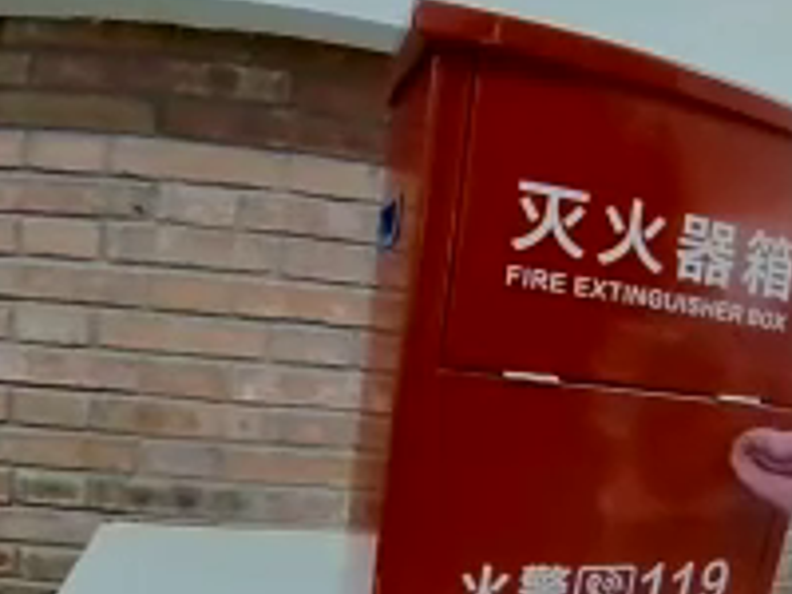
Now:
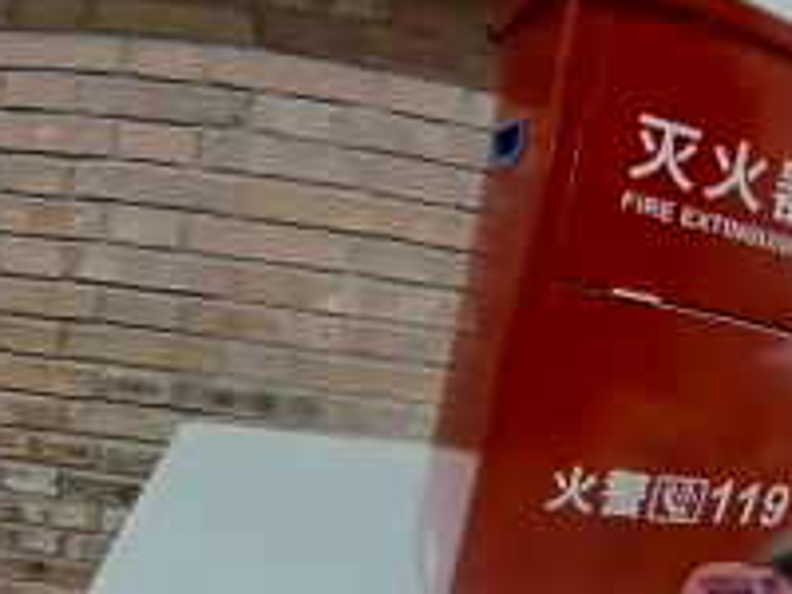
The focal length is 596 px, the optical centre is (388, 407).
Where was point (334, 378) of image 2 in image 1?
[257, 469]
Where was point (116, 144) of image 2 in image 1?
[21, 240]
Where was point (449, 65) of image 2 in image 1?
[355, 143]
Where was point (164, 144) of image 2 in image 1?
[69, 238]
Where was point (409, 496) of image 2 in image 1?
[337, 587]
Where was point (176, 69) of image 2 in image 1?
[78, 161]
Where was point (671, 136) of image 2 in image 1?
[555, 201]
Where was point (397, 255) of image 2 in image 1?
[316, 339]
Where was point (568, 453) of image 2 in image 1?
[474, 553]
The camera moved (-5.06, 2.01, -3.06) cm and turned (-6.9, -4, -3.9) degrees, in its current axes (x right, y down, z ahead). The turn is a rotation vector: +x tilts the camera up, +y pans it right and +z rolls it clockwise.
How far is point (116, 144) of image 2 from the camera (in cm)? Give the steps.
Match in image 1: (21, 240)
Lens distortion: too large to triangulate
Depth ≈ 76.2 cm
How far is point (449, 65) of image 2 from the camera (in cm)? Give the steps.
Match in image 1: (355, 143)
Lens distortion: too large to triangulate
Depth ≈ 78.1 cm
